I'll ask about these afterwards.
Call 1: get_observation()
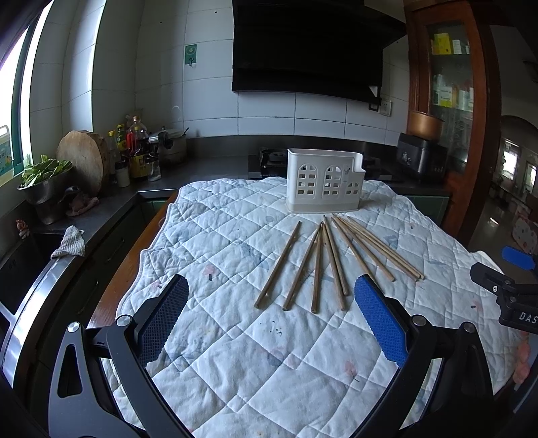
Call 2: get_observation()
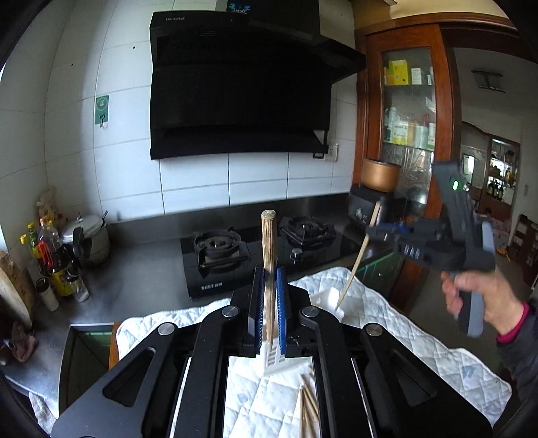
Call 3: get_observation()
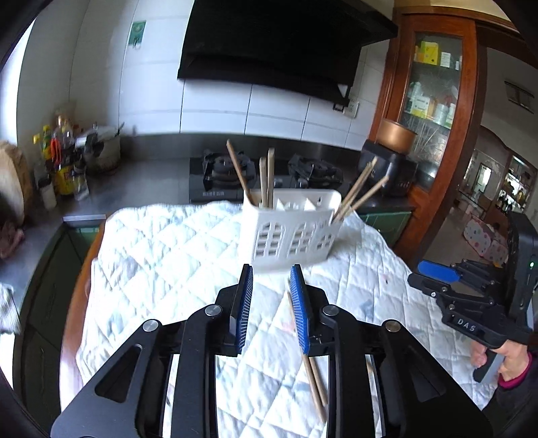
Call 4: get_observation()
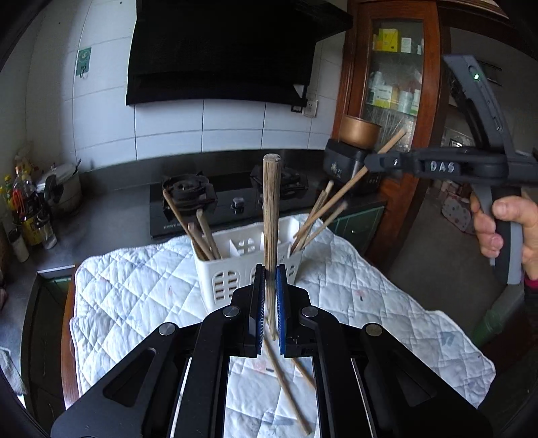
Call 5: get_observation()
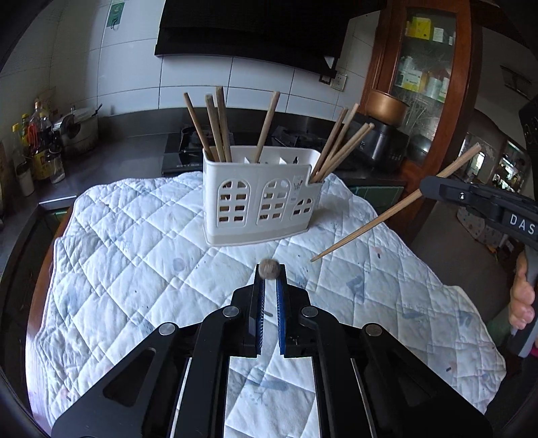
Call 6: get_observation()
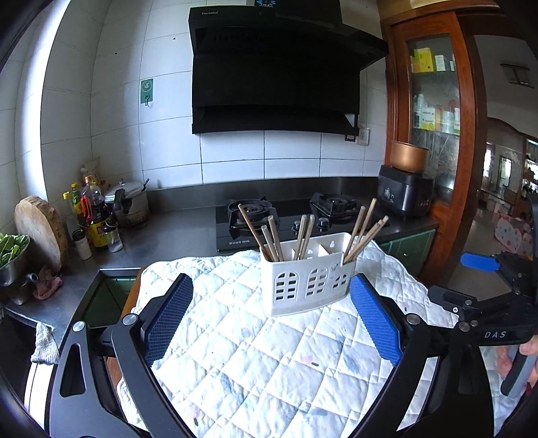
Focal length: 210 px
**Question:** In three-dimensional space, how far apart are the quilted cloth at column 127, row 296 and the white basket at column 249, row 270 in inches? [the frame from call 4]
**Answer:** 10.8in

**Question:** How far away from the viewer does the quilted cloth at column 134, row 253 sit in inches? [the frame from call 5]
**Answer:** 10.8in

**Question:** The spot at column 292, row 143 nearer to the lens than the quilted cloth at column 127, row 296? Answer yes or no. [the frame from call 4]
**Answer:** no

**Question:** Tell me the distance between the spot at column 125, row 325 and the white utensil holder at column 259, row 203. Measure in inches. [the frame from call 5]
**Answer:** 10.0in

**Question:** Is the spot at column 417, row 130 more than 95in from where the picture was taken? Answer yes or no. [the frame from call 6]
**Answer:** no

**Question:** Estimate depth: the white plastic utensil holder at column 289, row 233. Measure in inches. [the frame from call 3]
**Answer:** 13.5in

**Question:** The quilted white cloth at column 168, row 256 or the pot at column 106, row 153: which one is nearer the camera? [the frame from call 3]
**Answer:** the quilted white cloth

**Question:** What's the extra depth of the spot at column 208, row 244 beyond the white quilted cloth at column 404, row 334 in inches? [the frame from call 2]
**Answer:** 15.7in

